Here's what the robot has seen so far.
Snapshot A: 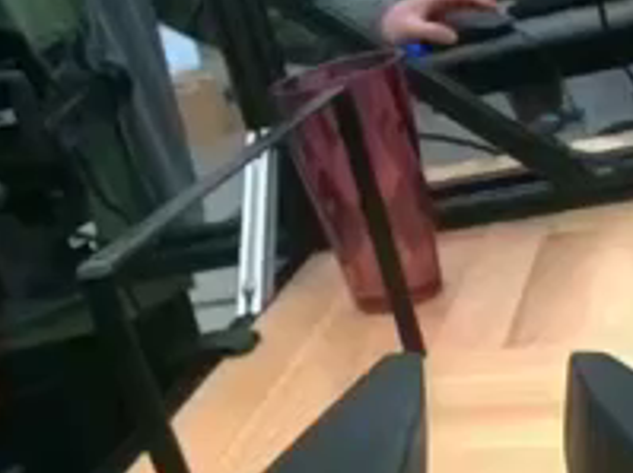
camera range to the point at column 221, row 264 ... 0.879 m
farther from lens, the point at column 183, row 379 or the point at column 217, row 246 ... the point at column 217, row 246
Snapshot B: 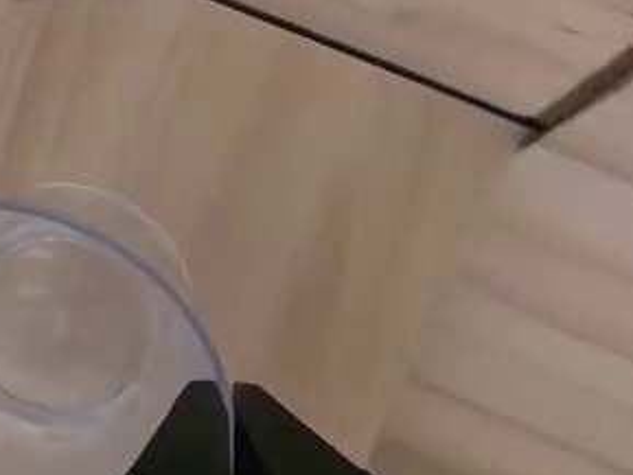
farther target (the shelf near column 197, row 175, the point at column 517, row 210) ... the point at column 517, row 210
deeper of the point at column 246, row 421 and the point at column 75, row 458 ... the point at column 75, row 458
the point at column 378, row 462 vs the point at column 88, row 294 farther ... the point at column 378, row 462
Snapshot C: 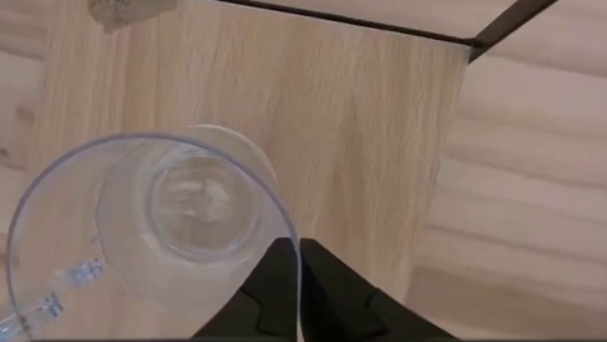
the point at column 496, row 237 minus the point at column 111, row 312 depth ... 0.030 m
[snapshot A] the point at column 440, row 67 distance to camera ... 0.828 m
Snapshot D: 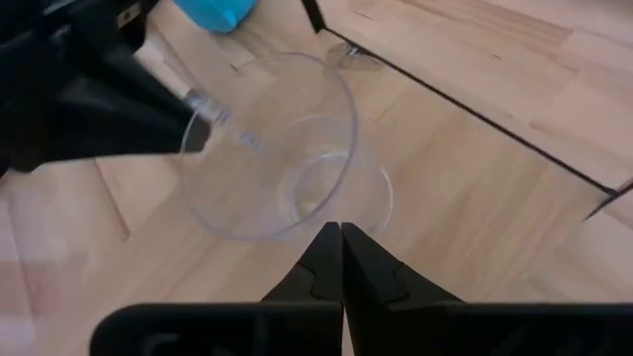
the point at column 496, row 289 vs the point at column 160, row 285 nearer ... the point at column 496, row 289
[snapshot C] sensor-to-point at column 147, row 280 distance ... 0.159 m
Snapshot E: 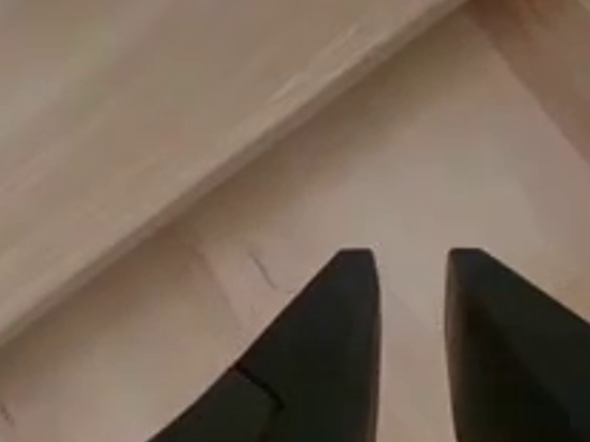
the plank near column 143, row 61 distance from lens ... 0.261 m
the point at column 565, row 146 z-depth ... 0.265 m
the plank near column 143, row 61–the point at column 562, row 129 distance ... 0.122 m
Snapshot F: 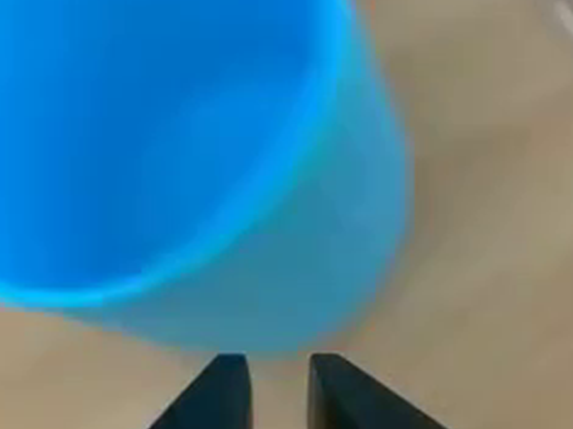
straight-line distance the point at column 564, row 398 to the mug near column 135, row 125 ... 0.123 m
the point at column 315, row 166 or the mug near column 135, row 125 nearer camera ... the point at column 315, row 166
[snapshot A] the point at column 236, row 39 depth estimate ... 0.800 m
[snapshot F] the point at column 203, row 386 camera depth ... 0.093 m
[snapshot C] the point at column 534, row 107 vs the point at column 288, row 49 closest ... the point at column 288, row 49
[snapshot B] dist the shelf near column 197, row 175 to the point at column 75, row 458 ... 0.102 m
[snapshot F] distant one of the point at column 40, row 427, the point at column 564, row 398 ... the point at column 40, row 427
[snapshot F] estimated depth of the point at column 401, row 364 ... 0.194 m
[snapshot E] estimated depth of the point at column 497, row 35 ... 0.273 m
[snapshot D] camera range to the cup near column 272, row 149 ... 0.223 m
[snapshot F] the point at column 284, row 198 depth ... 0.121 m
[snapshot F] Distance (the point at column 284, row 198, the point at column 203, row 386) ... 0.037 m
